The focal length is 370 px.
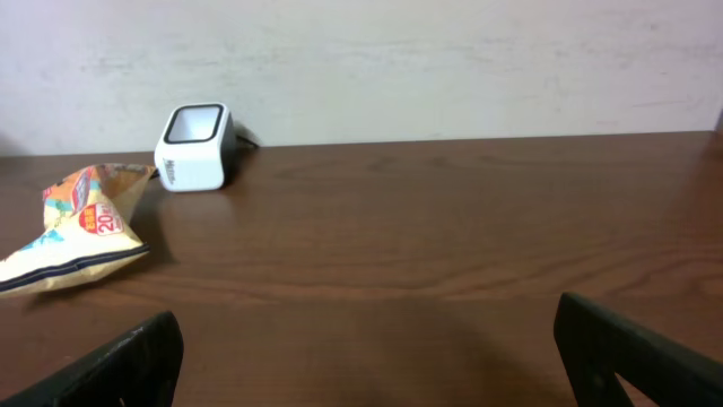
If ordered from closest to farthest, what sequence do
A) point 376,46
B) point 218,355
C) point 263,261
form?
point 218,355, point 263,261, point 376,46

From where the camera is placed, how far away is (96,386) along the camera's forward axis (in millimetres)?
66

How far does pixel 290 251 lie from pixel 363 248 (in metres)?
0.07

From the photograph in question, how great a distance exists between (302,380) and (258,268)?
133 mm

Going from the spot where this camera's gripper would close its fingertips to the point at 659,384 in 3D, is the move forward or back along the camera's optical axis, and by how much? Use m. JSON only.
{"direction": "back", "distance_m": 0.032}

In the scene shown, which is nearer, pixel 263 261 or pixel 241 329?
pixel 241 329

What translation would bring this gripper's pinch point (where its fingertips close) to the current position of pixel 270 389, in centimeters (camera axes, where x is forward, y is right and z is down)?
(15.6, -6.0, 9.4)

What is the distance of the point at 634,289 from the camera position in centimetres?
30.9

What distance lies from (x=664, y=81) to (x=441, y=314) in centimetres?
53.9

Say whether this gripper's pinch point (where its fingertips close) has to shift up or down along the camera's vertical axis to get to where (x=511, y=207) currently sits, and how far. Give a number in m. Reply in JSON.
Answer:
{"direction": "up", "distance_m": 0.028}

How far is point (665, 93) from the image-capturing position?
1.820 feet

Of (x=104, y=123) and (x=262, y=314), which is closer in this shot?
(x=262, y=314)

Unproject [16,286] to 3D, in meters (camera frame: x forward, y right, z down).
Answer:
(0.294, -0.276, 0.068)

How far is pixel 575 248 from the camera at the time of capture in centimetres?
35.9

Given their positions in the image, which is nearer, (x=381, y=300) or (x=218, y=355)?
(x=218, y=355)

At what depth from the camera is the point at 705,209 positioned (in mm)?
405

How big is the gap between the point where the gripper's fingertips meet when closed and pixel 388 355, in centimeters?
19.1

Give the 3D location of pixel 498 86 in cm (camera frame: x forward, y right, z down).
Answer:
(55.6, 21.4, -17.6)

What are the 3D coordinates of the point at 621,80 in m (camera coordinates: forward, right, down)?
(0.546, 0.397, -0.182)

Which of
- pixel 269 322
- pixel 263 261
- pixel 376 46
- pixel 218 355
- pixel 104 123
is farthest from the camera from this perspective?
pixel 104 123

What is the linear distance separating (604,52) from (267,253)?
0.55m

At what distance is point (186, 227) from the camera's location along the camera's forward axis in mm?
426

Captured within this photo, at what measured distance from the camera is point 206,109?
527 millimetres

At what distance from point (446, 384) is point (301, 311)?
129 mm

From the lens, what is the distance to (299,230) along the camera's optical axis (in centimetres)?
40.9

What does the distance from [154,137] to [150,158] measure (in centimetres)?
4.1

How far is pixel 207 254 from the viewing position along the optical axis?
0.38 meters
